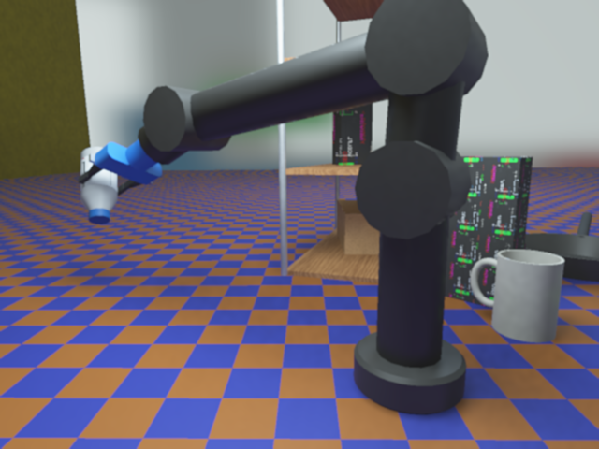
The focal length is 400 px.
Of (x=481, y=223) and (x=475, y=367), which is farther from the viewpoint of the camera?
(x=481, y=223)

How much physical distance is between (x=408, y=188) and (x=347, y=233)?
1.748 feet

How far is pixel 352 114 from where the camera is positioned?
914 mm

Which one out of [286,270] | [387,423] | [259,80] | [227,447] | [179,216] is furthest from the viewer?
[179,216]

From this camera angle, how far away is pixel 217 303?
2.045ft

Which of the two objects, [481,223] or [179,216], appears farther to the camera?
[179,216]

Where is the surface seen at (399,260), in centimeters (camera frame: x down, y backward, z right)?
(3.2, -35.7, 8.9)

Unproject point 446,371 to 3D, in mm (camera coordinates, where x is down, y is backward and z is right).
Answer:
(134, -362, 134)

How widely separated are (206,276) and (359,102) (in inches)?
19.46

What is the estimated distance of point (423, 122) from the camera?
32.8 centimetres

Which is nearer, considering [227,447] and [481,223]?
[227,447]

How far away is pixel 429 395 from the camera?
34.9 centimetres

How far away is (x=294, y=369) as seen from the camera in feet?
1.424

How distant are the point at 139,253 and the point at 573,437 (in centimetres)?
85.7

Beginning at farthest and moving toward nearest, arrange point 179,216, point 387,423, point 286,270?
point 179,216 → point 286,270 → point 387,423

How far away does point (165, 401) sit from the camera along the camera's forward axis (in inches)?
14.92

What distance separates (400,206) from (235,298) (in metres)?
0.385

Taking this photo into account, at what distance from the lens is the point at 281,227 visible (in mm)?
743

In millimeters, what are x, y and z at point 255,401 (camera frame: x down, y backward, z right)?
(168, -378, -42)

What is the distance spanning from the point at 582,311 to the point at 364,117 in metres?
0.575

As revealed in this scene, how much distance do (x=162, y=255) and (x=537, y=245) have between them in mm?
849

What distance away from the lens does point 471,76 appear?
340 mm

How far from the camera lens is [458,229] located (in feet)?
2.016
